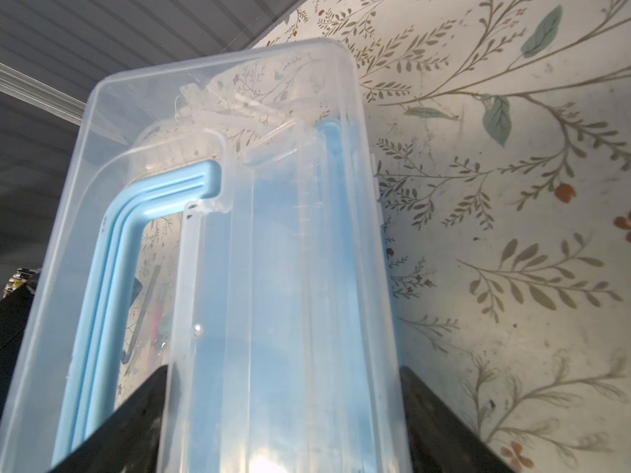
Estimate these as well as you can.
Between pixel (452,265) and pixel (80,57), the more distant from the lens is pixel (80,57).
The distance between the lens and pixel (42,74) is 55.3cm.
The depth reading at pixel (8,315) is 14.3cm.
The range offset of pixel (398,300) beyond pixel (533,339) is 4.5cm.
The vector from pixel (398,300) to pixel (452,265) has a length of 4.3cm.
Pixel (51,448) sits 8.7cm from the camera.
